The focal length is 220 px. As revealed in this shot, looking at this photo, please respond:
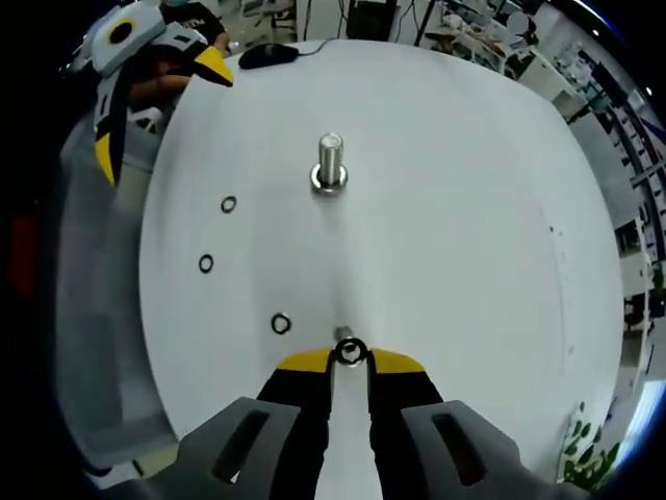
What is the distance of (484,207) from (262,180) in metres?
0.257

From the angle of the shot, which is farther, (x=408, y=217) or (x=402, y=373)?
(x=408, y=217)

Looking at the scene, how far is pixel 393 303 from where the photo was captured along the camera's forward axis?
19.3cm

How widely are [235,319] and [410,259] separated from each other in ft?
0.568

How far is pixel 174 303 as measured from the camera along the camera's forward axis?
0.587ft

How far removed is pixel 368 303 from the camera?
7.55 inches

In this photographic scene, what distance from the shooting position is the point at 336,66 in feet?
0.892

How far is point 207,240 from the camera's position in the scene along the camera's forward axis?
196mm

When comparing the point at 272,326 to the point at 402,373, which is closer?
the point at 402,373

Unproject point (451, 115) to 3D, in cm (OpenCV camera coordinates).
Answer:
(17.0, -21.4, 25.9)

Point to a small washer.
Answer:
(351, 353)

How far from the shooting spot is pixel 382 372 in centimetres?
8.0

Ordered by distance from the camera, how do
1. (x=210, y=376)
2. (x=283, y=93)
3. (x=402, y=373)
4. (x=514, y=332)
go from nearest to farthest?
(x=402, y=373)
(x=210, y=376)
(x=514, y=332)
(x=283, y=93)

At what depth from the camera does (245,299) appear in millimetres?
186

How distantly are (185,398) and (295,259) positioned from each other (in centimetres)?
20.1

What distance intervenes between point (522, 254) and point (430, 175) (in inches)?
6.35

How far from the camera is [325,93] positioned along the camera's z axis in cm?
25.1

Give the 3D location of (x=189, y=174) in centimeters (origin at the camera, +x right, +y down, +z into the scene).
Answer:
(-18.4, -9.8, 21.2)
